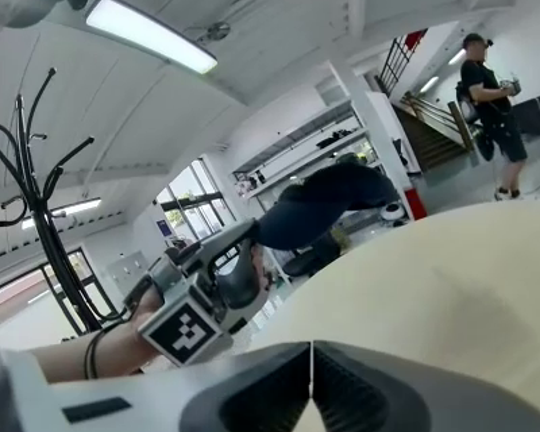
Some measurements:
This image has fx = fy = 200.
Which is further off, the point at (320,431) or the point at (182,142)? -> The point at (182,142)
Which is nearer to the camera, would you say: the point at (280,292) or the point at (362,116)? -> The point at (362,116)
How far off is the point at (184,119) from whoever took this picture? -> 2.86 m
